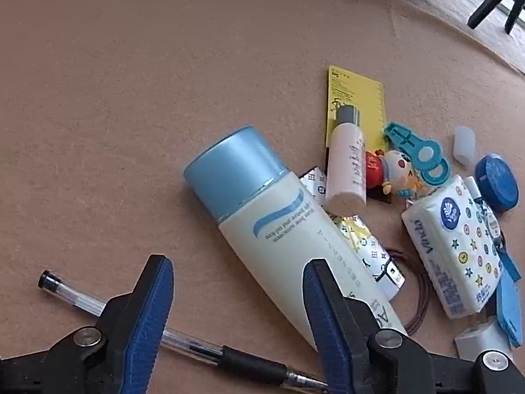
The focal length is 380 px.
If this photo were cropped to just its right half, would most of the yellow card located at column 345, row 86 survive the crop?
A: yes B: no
A
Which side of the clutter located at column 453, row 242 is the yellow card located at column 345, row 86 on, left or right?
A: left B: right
A
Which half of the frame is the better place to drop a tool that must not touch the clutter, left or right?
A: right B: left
B
